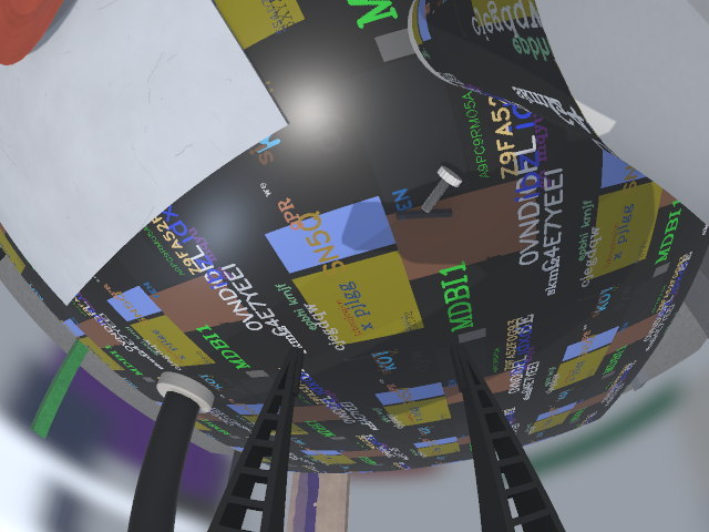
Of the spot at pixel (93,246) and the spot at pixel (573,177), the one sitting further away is the spot at pixel (93,246).
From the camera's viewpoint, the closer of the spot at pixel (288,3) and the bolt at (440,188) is the spot at pixel (288,3).
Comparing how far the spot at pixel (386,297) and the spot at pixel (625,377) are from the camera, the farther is the spot at pixel (625,377).
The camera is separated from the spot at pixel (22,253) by 20.9 cm.
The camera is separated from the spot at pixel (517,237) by 18.3 cm.
